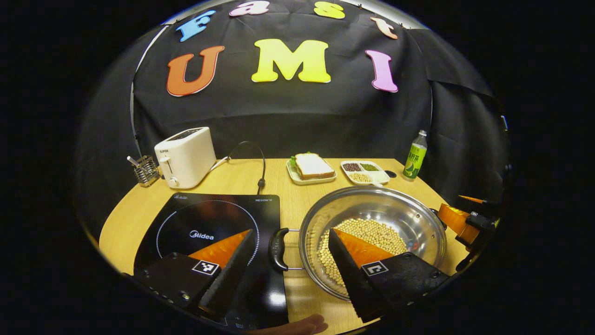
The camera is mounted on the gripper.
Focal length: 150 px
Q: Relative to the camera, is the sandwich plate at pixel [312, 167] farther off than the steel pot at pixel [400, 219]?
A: yes
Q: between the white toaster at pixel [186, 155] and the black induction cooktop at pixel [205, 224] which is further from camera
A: the white toaster
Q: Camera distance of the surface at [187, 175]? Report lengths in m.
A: 0.337 m
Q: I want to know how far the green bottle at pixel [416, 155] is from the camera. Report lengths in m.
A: 0.395 m
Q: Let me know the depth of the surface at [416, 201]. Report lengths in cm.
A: 23.0 cm
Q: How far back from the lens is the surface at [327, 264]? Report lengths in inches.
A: 7.3 in
